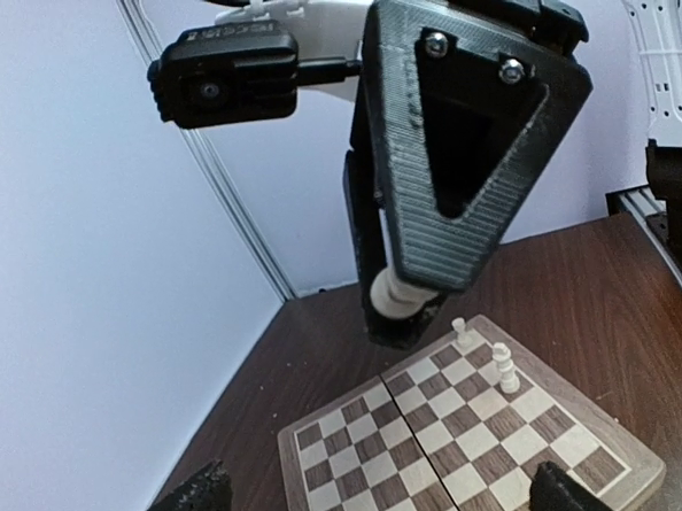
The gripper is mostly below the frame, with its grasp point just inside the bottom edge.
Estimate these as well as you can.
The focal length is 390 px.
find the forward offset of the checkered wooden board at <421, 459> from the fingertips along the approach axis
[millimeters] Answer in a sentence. The approach depth from the fingertips to the checkered wooden board at <421, 459> is about 164 millimeters.
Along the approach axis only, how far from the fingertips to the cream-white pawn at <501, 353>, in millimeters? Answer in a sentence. The along-axis distance from the fingertips to the cream-white pawn at <501, 353> works out to 207 millimeters.
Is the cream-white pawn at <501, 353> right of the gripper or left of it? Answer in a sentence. To center on the cream-white pawn at <501, 353>, the arm must translate right.
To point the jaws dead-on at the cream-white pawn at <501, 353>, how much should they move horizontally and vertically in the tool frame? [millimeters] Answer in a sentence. To line the gripper up with the cream-white pawn at <501, 353> in its own frame, it should move 103 millimeters to the right and 98 millimeters down.
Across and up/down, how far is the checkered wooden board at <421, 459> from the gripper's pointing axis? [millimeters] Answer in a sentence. To line the gripper up with the checkered wooden board at <421, 459> in its own frame, it should move 36 millimeters to the right and 184 millimeters down.
